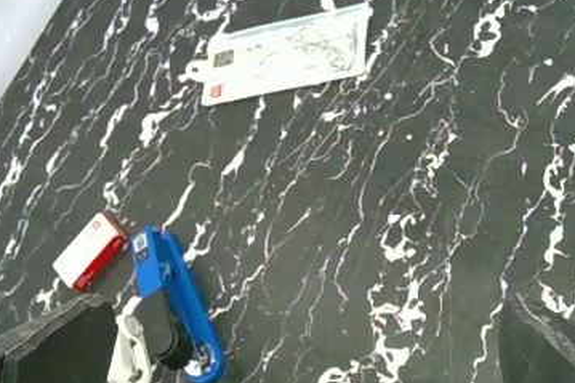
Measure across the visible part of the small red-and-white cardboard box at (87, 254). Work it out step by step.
Physical size ≈ 7.3 cm
Endpoints: (64, 282), (115, 224)
Apparent size = sqrt((115 - 64)^2 + (282 - 224)^2) = 77 px
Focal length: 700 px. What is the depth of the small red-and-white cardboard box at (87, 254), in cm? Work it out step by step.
Distance from the camera = focal length * physical size / apparent size = 700 * 7.3 / 77 = 66.4 cm
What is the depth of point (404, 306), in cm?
52.6
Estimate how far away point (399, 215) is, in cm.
55.7
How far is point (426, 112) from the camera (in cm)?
58.4
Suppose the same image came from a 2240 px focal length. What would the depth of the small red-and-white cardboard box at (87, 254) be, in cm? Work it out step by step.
Distance from the camera = focal length * physical size / apparent size = 2240 * 7.3 / 77 = 212.4 cm
